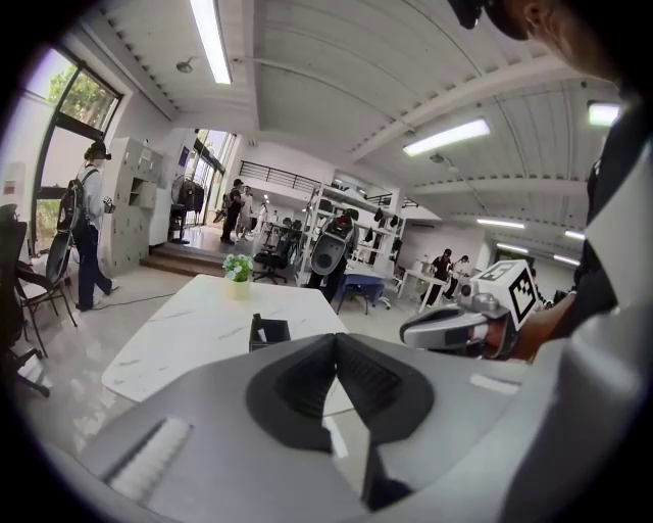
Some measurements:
Depth of the pen holder located at (268, 333) from the viewer?
Answer: ~0.35m
Tell me the distance from the camera to the spot at pixel (367, 162).
Answer: ~3.06m
Depth check: is the spot at pixel (341, 145) in front of the spot at pixel (408, 294) from the camera's point of view? Return a boolean.
Answer: True
What's the distance from my viewpoint to the spot at pixel (206, 339)?
Answer: ~0.34m
Give me the range from the camera to the spot at pixel (298, 162).
Answer: ~5.34m
how far away is the spot at pixel (414, 208) from the camera in this shot
Answer: ~5.30m
Find the distance between the spot at pixel (341, 145) and the pen holder located at (268, 333).
Answer: ~3.46m
Checking: how far is the spot at pixel (369, 258) from my camera right now?
Answer: ~5.60m
